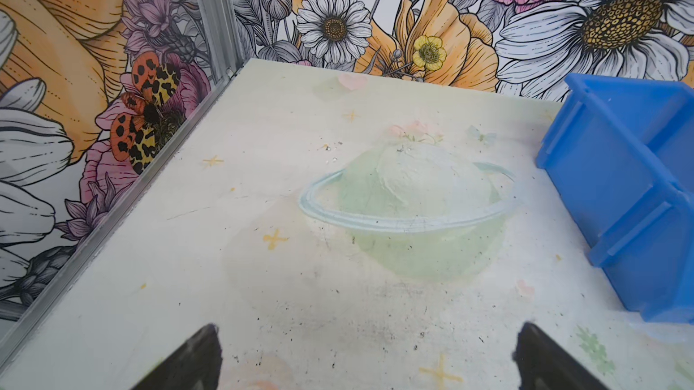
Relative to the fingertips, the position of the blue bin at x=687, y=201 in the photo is higher.
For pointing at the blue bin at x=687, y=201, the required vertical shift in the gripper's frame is down.
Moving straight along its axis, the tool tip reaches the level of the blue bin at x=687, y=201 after 5.1 inches.
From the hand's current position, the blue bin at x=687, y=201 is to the right.
